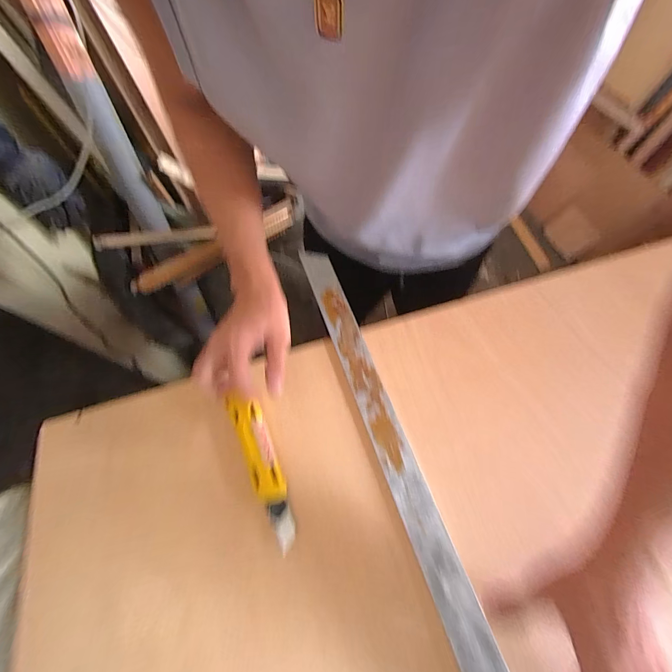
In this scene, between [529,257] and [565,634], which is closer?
[565,634]

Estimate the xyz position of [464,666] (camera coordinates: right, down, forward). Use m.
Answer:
(0.107, 0.275, 0.262)

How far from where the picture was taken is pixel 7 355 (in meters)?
1.511

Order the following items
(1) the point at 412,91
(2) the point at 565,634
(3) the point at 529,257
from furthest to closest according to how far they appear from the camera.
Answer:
(3) the point at 529,257
(2) the point at 565,634
(1) the point at 412,91

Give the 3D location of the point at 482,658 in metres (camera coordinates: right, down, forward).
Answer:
(0.124, 0.272, 0.265)

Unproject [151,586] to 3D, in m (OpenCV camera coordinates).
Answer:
(-0.176, 0.238, 0.300)

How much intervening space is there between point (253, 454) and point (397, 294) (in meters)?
0.480

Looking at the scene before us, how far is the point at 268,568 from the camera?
305 mm

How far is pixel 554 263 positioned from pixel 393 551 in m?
1.478

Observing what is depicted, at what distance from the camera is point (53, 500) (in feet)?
1.118

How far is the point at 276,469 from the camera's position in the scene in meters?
0.332

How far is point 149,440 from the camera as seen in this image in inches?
14.45

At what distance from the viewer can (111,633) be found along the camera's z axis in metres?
0.286

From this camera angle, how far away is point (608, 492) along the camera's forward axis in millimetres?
235

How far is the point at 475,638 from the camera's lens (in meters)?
0.271

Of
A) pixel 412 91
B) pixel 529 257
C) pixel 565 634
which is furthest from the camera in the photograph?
pixel 529 257

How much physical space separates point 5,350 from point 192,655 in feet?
6.225

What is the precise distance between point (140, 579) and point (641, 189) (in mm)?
1784

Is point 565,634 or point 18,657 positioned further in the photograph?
point 18,657

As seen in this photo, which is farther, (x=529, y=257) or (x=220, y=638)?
(x=529, y=257)

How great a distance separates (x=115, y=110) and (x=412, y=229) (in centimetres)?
68.0

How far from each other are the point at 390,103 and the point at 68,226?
0.742 metres

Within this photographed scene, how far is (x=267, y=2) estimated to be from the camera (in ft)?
0.491
